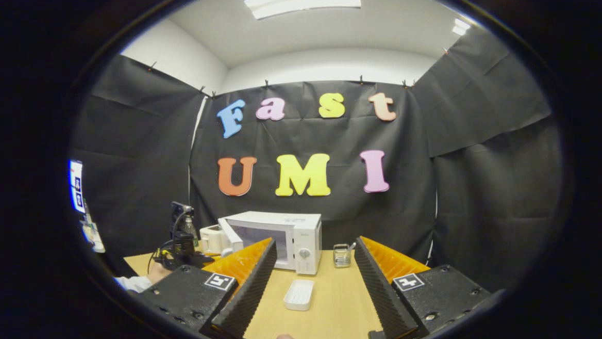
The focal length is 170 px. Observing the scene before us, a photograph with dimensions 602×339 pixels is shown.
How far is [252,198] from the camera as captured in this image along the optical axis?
109.3cm

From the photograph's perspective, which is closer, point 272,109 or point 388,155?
point 388,155

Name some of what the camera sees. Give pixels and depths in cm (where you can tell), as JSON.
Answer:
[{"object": "shallow white tray", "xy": [298, 294], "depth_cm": 35.7}, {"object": "microwave", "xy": [294, 238], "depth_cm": 55.6}, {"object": "small glass container", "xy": [341, 255]}]

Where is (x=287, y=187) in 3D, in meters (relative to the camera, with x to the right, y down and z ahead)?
(-0.088, 0.132, 1.088)

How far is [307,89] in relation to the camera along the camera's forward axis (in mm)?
1242

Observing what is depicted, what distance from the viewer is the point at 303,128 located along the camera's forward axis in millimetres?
1165

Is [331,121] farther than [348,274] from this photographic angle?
Yes

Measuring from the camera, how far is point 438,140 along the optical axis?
80.5 cm

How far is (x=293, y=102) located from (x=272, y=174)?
2.193ft

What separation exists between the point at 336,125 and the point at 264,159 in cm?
58.2

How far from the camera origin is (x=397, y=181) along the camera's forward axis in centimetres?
95.3

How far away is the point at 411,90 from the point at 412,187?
947mm

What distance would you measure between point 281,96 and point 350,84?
597 millimetres

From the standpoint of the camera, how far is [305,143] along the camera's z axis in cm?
114.3

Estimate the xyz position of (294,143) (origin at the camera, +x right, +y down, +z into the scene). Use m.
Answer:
(-0.050, -0.207, 1.155)

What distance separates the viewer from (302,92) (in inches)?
48.96

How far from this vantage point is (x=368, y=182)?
3.235 feet

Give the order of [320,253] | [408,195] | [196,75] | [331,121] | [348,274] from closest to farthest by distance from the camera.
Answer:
[348,274] → [320,253] → [408,195] → [331,121] → [196,75]
